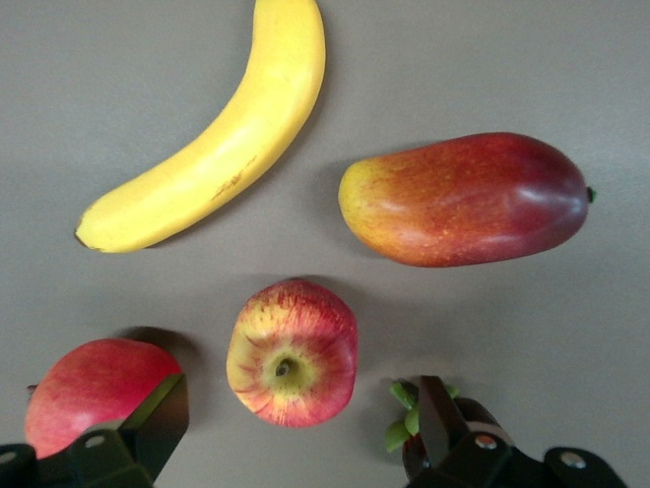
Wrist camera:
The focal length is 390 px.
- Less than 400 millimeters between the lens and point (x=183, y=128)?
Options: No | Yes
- Yes
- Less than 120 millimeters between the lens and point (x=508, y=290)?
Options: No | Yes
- No
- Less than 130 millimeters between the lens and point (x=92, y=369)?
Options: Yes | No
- No
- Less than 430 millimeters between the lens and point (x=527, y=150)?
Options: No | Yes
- Yes
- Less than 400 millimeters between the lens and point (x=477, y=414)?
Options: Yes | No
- Yes
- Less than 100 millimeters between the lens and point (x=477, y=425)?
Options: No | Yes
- No
